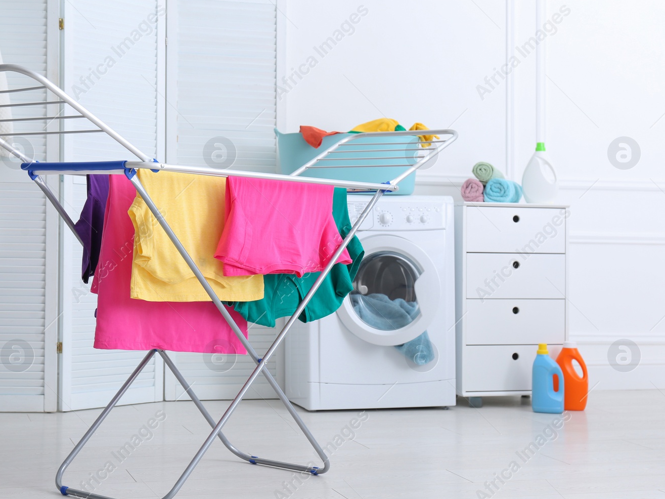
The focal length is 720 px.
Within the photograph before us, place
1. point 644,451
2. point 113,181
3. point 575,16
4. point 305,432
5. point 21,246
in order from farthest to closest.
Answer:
point 575,16 → point 21,246 → point 644,451 → point 305,432 → point 113,181

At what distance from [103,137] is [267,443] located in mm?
1581

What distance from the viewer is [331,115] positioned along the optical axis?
358cm

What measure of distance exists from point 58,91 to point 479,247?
234cm

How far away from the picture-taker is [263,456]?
2267 millimetres

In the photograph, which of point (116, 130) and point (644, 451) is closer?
point (644, 451)

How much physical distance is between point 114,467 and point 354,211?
1.48m

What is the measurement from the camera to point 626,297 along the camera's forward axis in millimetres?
3889

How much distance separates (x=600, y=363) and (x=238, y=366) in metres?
1.91

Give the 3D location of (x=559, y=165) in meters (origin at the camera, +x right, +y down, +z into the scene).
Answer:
(1.21, -0.45, 3.87)

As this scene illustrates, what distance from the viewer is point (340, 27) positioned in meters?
3.60

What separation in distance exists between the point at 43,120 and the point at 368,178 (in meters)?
1.44

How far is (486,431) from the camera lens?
270 centimetres

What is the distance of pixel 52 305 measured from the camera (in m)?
3.05

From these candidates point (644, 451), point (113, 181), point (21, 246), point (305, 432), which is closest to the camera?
point (113, 181)

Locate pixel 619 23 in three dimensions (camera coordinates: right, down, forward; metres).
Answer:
(1.56, -1.23, 3.94)

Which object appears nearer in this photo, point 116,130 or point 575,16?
point 116,130

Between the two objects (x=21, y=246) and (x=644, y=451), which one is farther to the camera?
(x=21, y=246)

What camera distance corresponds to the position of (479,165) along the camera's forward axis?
339 cm

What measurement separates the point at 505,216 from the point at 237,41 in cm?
151

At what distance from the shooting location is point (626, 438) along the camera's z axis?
262cm

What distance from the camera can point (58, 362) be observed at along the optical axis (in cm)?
305

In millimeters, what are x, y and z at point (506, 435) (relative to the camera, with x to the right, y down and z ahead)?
(634, 679, 2619)
